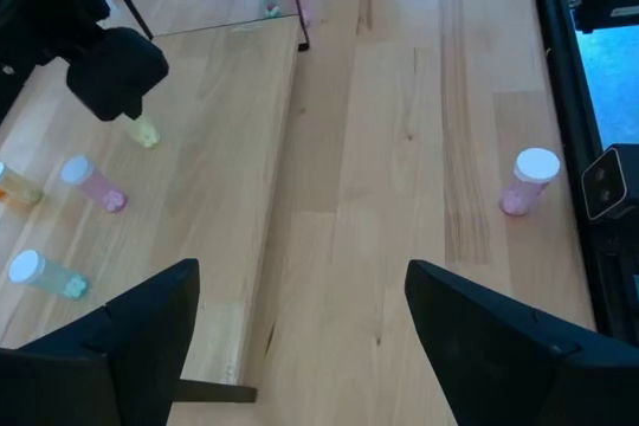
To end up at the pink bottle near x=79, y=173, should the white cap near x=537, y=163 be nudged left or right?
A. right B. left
B
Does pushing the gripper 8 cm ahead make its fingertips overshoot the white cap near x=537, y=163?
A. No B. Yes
A
